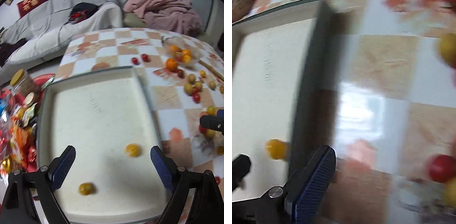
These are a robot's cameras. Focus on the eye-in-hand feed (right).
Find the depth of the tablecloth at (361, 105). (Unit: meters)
0.199 m
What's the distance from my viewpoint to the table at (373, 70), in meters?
0.199 m
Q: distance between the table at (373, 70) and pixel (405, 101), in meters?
0.044 m
